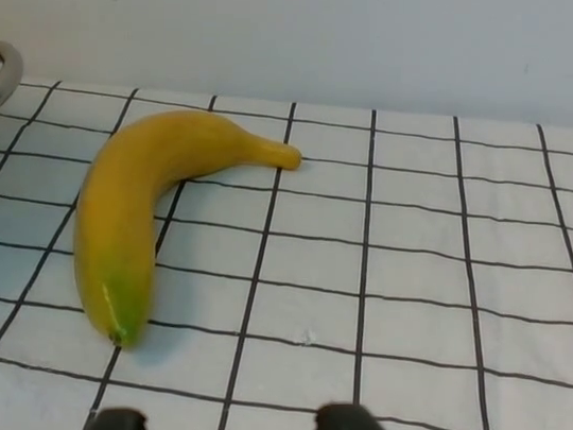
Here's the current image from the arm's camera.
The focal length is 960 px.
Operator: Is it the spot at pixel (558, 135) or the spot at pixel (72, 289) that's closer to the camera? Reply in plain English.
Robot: The spot at pixel (72, 289), by the look of it.
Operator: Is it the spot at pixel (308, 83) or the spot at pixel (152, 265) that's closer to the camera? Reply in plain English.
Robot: The spot at pixel (152, 265), by the look of it.
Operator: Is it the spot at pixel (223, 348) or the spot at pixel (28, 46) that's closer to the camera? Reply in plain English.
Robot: The spot at pixel (223, 348), by the look of it.
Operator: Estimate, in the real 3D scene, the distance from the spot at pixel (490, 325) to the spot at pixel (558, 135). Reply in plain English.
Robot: roughly 0.197 metres
